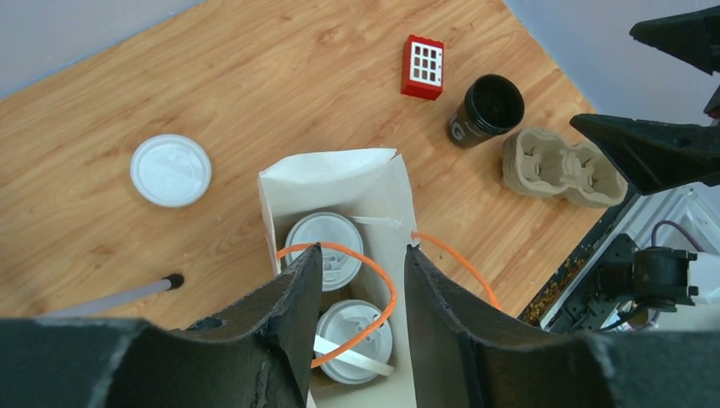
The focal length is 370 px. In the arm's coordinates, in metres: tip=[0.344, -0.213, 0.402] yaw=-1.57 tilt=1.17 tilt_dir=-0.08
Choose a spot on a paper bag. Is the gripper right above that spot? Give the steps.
Paper bag: at (351, 183)
Going straight down, the gripper lands at: (305, 293)
Error right in the picture: about 0.022 m
Error up in the picture: about 0.087 m
Picture right, in the arm's axes = (cos(yaw), sin(yaw)) = (cos(-1.57), sin(-1.57)) = (0.001, -1.000)
Picture up, in the arm's axes = (-sin(yaw), cos(yaw)) = (1.000, 0.001)
Move = error right * picture right + error up * picture up = 0.022 * (0.001, -1.000) + 0.087 * (1.000, 0.001) = (0.087, -0.022) m
Target = tip + move = (0.344, -0.213) + (0.087, -0.022) = (0.431, -0.235) m
Length of the move = sqrt(0.087^2 + (-0.022)^2) = 0.090 m
Lined up (within 0.02 m)? 0.090 >= 0.02, so no
